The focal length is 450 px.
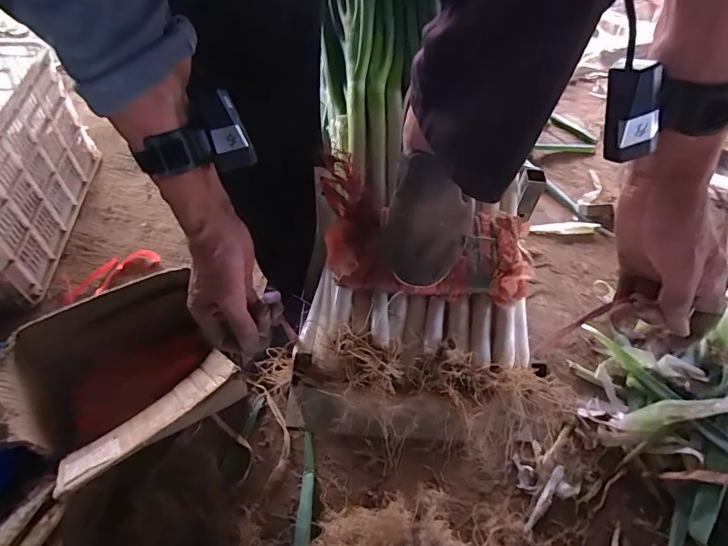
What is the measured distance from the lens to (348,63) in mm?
643

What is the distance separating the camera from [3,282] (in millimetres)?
925

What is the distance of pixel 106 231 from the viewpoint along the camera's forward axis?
116.4 centimetres

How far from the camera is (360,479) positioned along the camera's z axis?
2.610 feet

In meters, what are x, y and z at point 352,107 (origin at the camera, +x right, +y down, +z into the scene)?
(-0.017, -0.229, 0.621)

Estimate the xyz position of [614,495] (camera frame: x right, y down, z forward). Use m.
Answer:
(0.446, 0.395, 0.806)

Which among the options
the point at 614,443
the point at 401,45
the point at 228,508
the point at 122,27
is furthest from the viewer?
the point at 614,443

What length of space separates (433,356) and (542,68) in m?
0.305

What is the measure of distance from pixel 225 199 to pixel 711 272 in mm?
453

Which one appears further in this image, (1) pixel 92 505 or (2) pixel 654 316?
(1) pixel 92 505

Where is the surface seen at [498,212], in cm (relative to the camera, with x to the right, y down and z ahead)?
(17.7, -7.9, 59.3)

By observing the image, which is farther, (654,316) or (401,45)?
(401,45)

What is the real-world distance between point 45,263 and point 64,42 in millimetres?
928

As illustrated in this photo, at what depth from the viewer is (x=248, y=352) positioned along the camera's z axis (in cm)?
46.3

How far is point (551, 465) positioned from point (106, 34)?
90.2 centimetres

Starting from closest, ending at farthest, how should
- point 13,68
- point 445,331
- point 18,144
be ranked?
point 445,331 < point 18,144 < point 13,68

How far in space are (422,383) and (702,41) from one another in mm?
366

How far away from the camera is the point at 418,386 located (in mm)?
478

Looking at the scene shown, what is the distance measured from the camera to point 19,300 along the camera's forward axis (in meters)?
0.987

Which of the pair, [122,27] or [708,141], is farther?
[708,141]

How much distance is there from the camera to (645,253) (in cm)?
40.1

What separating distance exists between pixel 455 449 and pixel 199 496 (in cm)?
46.1

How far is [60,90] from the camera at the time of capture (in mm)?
1154
